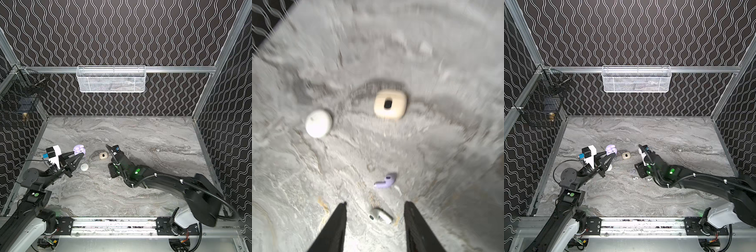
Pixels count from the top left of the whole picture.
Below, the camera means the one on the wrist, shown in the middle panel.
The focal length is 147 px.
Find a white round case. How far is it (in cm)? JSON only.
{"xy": [318, 123], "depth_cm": 26.0}
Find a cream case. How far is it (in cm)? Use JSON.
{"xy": [390, 104], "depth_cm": 23.5}
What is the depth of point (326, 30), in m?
0.387
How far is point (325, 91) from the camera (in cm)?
31.2
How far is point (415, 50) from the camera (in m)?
0.291
